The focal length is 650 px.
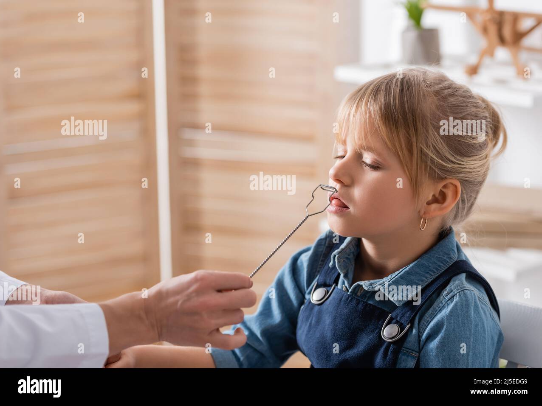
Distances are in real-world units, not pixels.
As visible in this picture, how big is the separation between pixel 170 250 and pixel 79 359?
1.76 metres

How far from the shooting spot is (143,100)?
2.53 metres

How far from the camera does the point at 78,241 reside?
97.2 inches

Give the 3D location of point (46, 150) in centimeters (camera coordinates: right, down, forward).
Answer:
(-81, -19, 235)

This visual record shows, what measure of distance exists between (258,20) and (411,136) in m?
1.45

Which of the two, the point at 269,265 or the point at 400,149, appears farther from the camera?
the point at 269,265

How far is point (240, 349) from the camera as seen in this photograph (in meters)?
1.17

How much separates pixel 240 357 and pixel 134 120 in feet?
5.09

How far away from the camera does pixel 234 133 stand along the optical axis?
8.16ft

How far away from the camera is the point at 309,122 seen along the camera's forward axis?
2363 millimetres

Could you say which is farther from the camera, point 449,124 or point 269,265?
point 269,265

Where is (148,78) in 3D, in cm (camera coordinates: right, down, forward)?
(-47, -48, 251)

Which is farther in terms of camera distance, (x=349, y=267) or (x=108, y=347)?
(x=349, y=267)

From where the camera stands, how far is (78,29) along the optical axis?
7.66 ft

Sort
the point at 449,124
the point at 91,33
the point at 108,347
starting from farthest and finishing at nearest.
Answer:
the point at 91,33 > the point at 449,124 > the point at 108,347

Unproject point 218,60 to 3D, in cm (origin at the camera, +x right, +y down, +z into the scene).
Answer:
(-20, -54, 246)

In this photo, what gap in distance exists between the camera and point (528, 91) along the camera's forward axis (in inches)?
61.1

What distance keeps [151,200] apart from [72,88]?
20.6 inches

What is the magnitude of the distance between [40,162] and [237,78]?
30.7 inches

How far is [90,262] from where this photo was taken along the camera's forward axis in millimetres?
2510

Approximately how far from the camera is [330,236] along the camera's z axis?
1201 mm

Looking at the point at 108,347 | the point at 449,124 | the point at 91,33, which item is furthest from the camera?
the point at 91,33

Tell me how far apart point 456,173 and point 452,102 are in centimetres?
12
